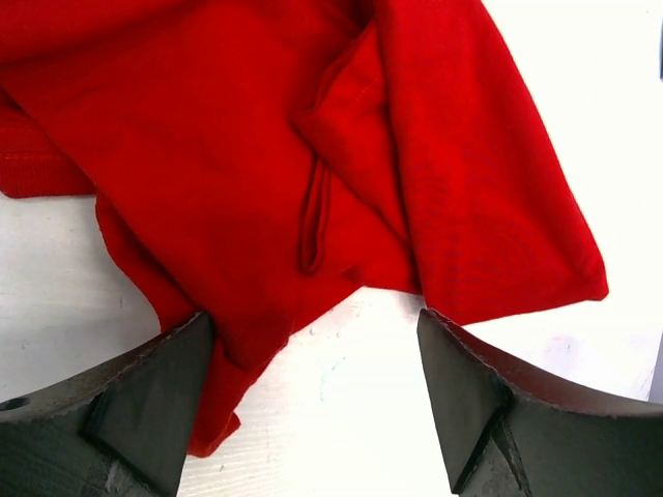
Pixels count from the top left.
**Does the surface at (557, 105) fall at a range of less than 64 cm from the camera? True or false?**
True.

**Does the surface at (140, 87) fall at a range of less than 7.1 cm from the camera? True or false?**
False.

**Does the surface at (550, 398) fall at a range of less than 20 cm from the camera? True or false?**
True.

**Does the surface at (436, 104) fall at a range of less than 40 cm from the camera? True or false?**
True.

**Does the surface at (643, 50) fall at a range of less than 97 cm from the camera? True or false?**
True.

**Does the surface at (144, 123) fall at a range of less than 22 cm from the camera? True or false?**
True.

